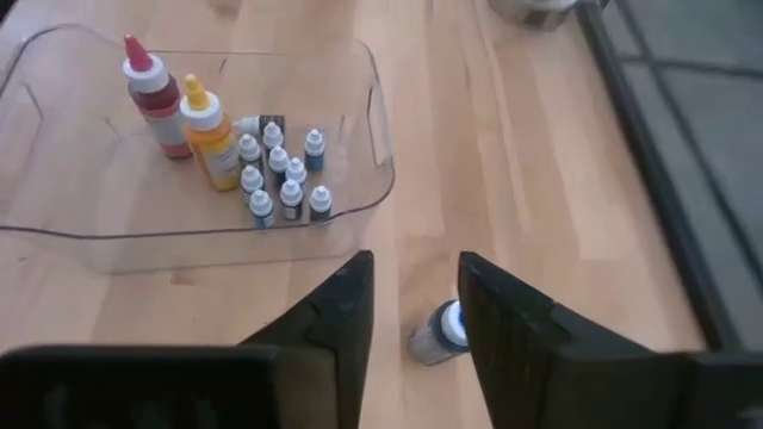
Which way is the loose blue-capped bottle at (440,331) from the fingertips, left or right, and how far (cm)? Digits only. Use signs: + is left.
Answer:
-2.6
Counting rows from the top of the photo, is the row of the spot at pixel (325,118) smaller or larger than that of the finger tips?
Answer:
Smaller.
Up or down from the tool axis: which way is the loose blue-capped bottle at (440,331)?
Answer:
down
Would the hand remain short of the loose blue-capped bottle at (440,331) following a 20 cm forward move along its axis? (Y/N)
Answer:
N.
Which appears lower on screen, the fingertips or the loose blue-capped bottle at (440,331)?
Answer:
The loose blue-capped bottle at (440,331).
